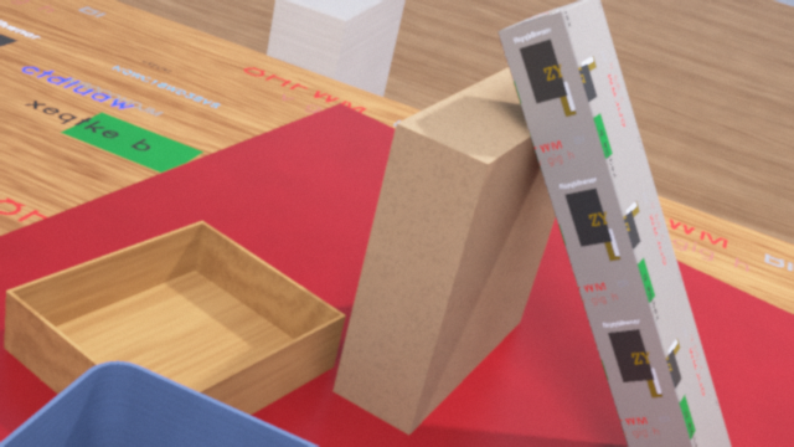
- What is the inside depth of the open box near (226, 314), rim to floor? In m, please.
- 0.03 metres
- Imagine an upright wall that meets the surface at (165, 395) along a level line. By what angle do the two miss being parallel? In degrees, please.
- 0°
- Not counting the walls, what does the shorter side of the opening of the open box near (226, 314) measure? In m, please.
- 0.09 metres
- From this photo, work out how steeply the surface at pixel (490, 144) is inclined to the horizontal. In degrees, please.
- 0°
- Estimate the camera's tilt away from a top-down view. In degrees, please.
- 61°
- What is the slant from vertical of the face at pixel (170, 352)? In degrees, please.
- 90°
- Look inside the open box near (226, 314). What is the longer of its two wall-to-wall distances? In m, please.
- 0.11 metres
